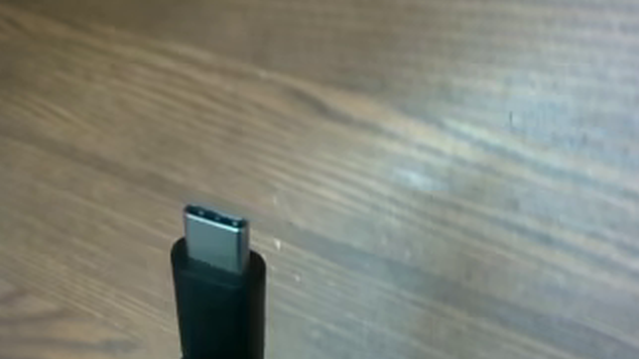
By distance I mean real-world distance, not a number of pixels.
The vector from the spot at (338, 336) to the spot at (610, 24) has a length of 19.0 centimeters.
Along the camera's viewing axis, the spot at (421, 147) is 31.8 centimeters out.
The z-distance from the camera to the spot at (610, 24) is 30.2 centimeters.
